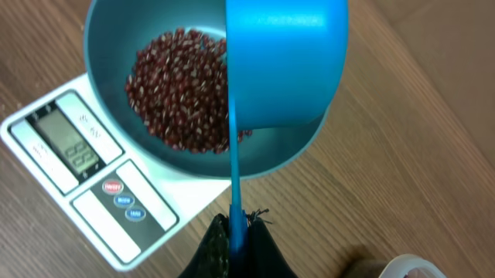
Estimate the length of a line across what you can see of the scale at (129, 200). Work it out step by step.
Actual size ≈ 15.2 cm
Opposite edges: (55, 90), (177, 231)
Size in pixels = √((177 - 55)² + (231 - 90)²) = 186 px
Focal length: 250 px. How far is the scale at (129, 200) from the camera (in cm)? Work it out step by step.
Distance = focal length × actual size / size in pixels = 250 × 15.2 / 186 = 20.4 cm
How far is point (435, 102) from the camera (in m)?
0.396
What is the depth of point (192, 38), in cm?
22.2
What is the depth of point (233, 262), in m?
0.073
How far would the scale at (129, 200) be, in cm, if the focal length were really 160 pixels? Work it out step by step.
Distance = focal length × actual size / size in pixels = 160 × 15.2 / 186 = 13.1 cm
